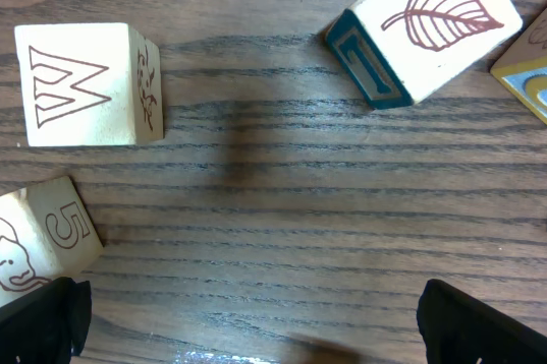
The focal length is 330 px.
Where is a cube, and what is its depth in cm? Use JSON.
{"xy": [90, 62], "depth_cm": 8.2}
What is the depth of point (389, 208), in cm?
11.7
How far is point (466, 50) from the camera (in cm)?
7.8
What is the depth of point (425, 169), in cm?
11.5
